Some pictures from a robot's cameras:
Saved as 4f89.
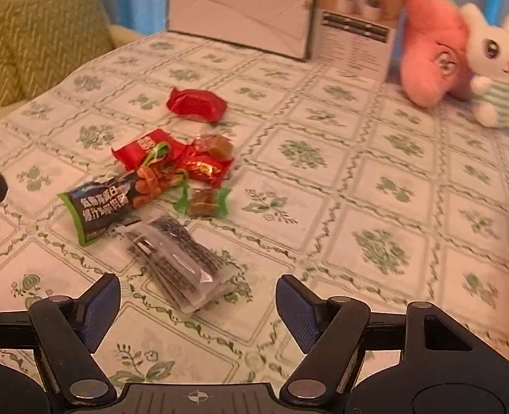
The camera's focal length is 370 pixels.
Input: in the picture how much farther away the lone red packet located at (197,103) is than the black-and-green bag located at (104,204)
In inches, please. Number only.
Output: 5.0
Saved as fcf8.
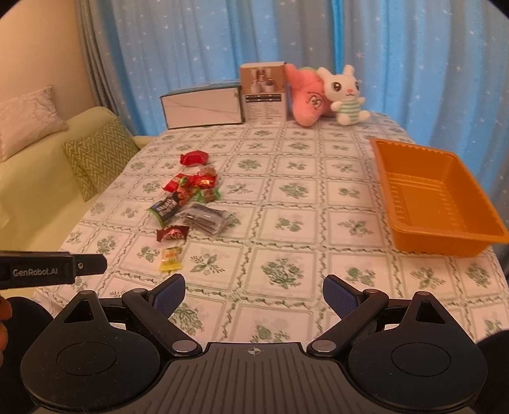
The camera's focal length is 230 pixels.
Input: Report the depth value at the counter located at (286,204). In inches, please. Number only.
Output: 15.7
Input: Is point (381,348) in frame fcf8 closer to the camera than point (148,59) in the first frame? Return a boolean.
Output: True
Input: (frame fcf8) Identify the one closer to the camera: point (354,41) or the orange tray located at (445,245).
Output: orange tray located at (445,245)
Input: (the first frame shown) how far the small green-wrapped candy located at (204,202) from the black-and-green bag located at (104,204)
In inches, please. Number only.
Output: 3.1
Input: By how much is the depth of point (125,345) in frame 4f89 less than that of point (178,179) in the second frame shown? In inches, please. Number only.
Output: 9.3
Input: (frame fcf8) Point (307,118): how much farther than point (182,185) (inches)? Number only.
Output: 7.9
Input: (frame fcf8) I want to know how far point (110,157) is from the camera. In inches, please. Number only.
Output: 44.9
